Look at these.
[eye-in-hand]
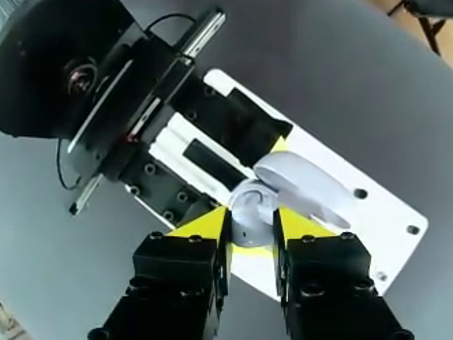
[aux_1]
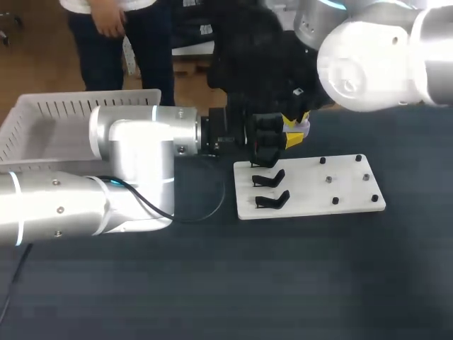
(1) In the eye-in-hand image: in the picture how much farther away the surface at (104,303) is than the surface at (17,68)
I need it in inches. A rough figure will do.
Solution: How much farther the surface at (104,303) is than the surface at (17,68) from the camera: 9 in.
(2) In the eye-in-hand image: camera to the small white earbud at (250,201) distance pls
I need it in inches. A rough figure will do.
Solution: The small white earbud at (250,201) lies at roughly 5 in from the camera.
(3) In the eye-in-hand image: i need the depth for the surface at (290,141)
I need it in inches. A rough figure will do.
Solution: The z-distance from the camera to the surface at (290,141) is 11 in.
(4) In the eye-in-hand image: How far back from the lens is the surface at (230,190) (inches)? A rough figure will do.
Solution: Judging by eye, the surface at (230,190) is 10 in from the camera.
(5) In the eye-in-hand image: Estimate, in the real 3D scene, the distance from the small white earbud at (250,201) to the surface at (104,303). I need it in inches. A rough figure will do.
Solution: The surface at (104,303) lies at a distance from the small white earbud at (250,201) of about 11 in.
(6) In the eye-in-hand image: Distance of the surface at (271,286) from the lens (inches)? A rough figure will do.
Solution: The surface at (271,286) sits 11 in from the camera.
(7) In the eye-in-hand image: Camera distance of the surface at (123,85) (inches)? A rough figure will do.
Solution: The depth of the surface at (123,85) is 5 in.
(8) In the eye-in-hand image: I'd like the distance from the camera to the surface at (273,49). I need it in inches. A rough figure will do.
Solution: From the lens, the surface at (273,49) is about 11 in away.
